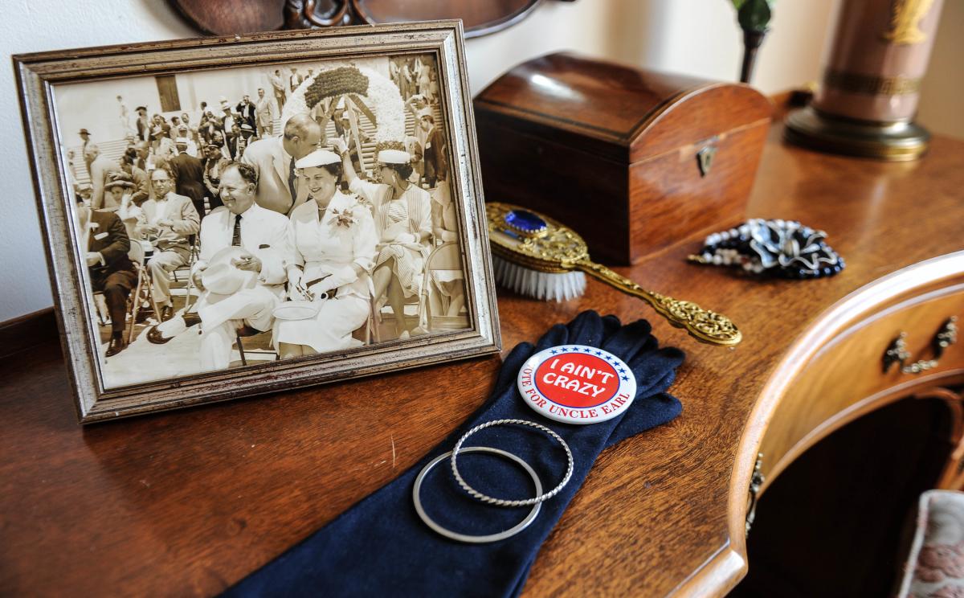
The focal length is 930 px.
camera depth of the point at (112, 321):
53.1 cm
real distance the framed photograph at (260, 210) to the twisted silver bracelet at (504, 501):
22.0 cm
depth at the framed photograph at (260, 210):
54.4 cm
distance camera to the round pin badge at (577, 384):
55.8 cm
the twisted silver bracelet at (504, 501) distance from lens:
48.2 cm
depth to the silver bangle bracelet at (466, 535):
46.5 cm
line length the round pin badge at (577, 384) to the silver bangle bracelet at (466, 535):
13.2 cm
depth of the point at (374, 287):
56.8 cm
